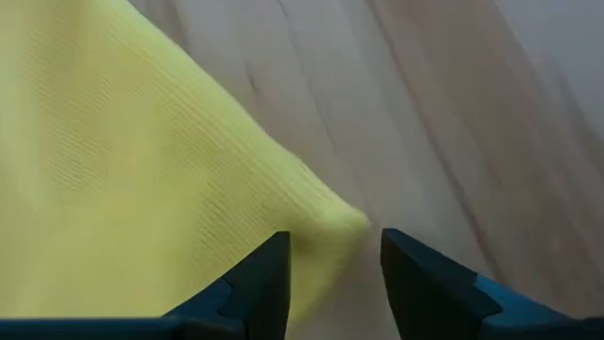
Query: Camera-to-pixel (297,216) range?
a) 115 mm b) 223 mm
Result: a
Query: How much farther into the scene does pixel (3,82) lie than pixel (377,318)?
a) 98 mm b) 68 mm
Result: b
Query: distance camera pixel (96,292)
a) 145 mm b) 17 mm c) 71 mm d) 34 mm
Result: a
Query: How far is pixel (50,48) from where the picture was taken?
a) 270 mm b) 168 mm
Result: b
